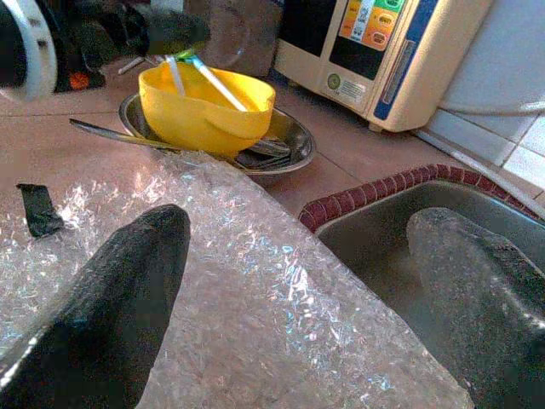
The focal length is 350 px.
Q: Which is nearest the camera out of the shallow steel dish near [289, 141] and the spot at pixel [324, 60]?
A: shallow steel dish near [289, 141]
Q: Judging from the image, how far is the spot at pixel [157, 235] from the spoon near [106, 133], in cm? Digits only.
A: 19.2
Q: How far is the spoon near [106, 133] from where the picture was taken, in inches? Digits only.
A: 9.4
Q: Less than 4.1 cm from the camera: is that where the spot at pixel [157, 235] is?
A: Nope
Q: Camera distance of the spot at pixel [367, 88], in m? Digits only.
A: 0.397
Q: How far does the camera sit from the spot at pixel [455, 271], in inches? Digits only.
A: 3.1
